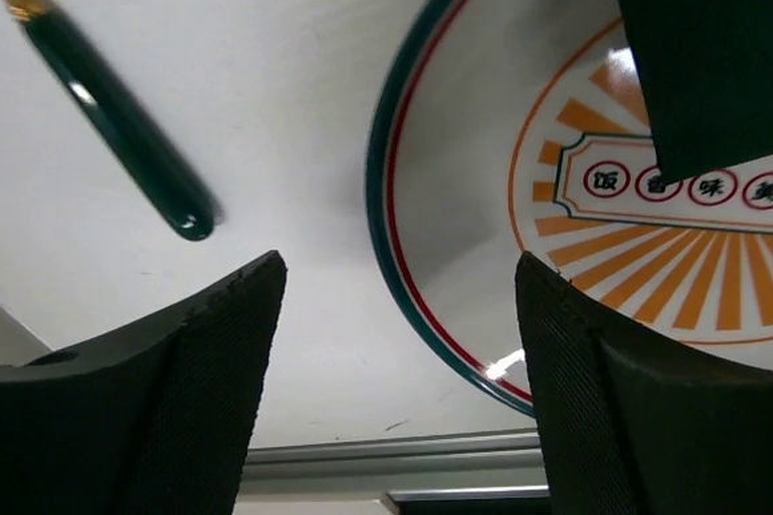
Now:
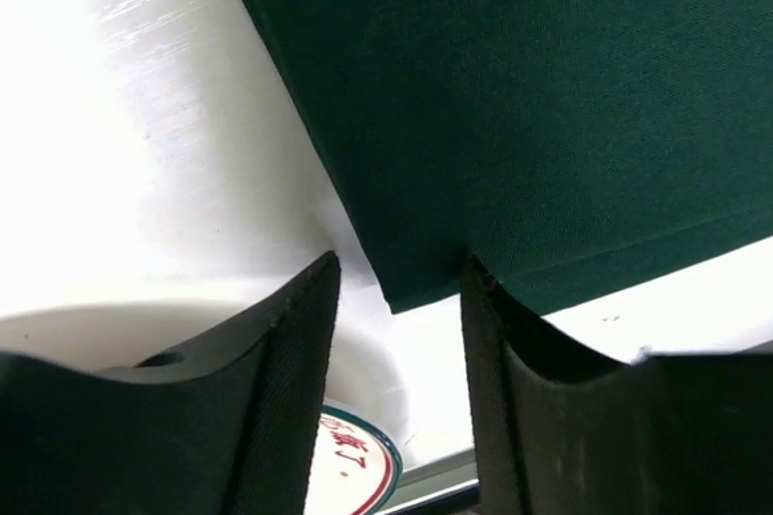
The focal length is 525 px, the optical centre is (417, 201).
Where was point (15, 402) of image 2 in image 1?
on the gripper
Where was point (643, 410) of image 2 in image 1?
on the gripper
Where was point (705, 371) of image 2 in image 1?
on the gripper
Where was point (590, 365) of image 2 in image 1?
on the gripper
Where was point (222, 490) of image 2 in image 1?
on the gripper
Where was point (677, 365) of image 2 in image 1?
on the gripper
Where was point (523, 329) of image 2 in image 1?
on the gripper
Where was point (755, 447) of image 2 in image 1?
on the gripper
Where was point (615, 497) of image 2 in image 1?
on the gripper
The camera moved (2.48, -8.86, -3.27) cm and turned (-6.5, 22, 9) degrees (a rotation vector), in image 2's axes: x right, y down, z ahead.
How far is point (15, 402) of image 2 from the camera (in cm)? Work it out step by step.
Match in image 1: it moves with the camera, so can't triangulate
Estimated depth ≈ 3.4 cm
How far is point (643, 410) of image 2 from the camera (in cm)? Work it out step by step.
Match in image 1: it moves with the camera, so can't triangulate
Estimated depth ≈ 3.4 cm
